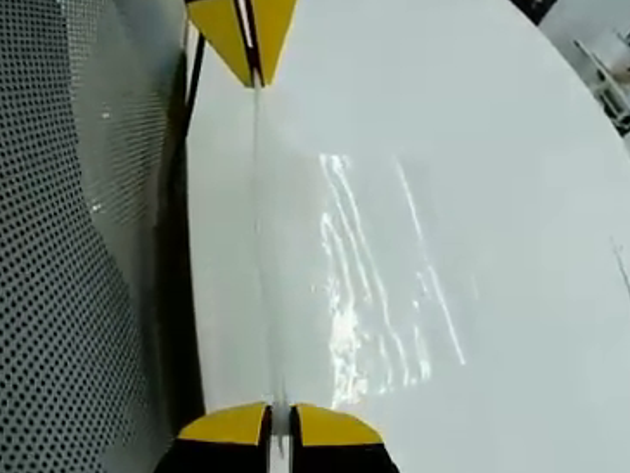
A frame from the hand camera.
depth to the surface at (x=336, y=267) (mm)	226
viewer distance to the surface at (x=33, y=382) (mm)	87
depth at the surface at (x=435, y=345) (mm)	227
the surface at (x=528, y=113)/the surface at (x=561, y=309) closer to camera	surface at (x=561, y=309)
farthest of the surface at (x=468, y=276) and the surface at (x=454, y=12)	surface at (x=454, y=12)
